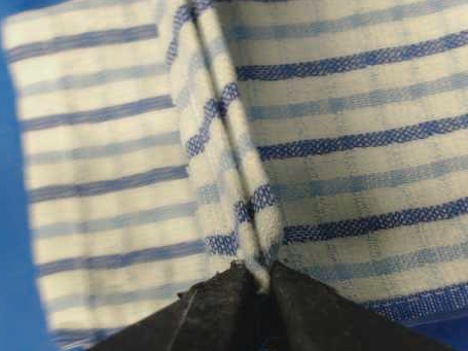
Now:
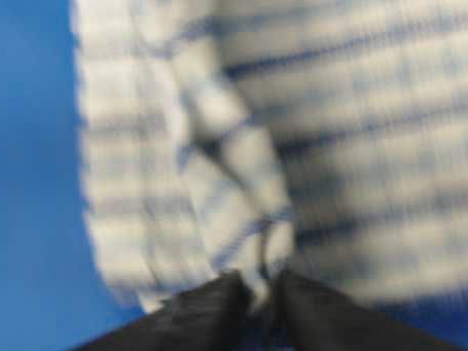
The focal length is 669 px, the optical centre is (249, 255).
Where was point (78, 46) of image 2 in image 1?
[18, 97]
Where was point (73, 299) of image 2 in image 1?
[15, 320]
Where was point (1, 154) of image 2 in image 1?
out of view
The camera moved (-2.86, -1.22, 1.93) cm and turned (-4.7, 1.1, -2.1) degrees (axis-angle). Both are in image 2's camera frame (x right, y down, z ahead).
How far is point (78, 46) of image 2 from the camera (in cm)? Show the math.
In image 1: (18, 97)
Lens distortion: small
Without the rotation = (18, 97) rotated by (4.7, -1.1, 2.1) degrees = (5, 28)
Parallax in x = 5 - 78 = -73 px
Pixels from centre = 5 - 249 = -244 px
Depth = (focal length * move right - pixels from centre * move ahead) / parallax = (669 * (-2.86) - (-244) * 1.93) / (-73) = (-1913.34 - (-470.92)) / (-73) = -1442.42 / (-73) = 19.8 cm
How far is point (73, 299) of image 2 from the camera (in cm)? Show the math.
In image 1: (15, 320)
Lens distortion: small
Without the rotation = (15, 320) rotated by (4.7, -1.1, 2.1) degrees = (0, 256)
Parallax in x = 0 - 73 = -73 px
Pixels from centre = 0 - 249 = -249 px
Depth = (focal length * move right - pixels from centre * move ahead) / parallax = (669 * (-2.86) - (-249) * 1.93) / (-73) = (-1913.34 - (-480.57)) / (-73) = -1432.77 / (-73) = 19.6 cm
